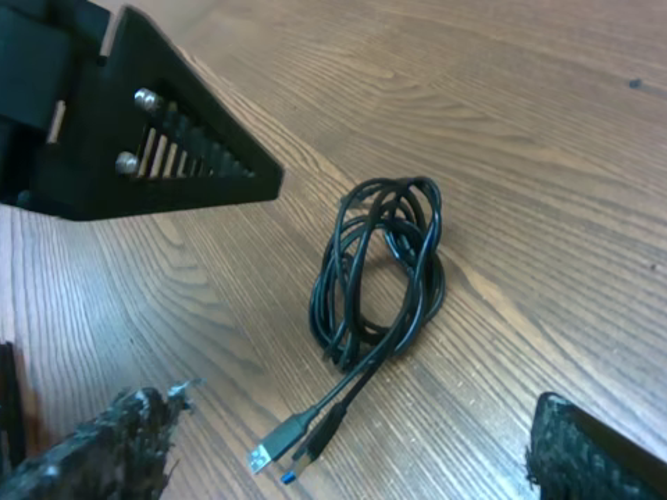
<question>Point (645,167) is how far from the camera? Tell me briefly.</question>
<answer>Around 0.307 meters.</answer>
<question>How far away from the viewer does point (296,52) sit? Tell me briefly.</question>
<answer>Somewhere near 0.591 meters.</answer>
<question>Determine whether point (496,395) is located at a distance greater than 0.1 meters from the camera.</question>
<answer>yep</answer>
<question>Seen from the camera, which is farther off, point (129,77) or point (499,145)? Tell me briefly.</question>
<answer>Point (499,145) is the farther one.</answer>
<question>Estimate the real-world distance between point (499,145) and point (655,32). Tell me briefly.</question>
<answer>0.171 meters or so.</answer>
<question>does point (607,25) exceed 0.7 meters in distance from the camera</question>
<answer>nope</answer>
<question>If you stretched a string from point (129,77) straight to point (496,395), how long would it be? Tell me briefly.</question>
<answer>The distance is about 0.249 meters.</answer>
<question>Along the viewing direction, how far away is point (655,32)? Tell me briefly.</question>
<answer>Point (655,32) sits about 0.370 meters away.</answer>
